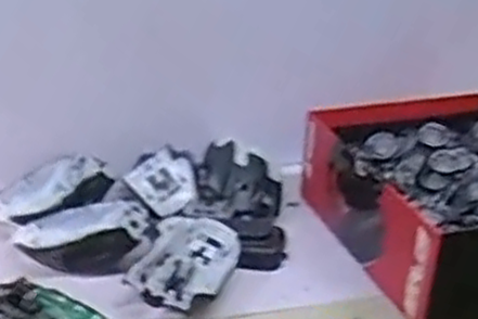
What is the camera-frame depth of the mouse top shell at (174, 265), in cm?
65.7
